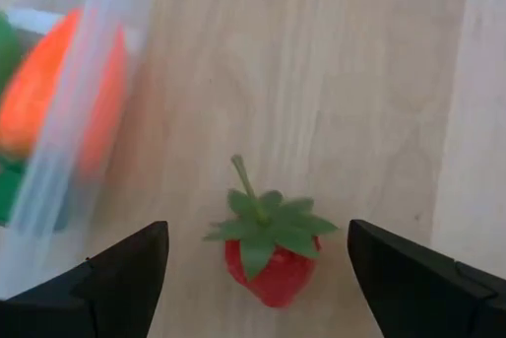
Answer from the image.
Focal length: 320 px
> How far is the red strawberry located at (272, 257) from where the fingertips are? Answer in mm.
14 millimeters from the fingertips.
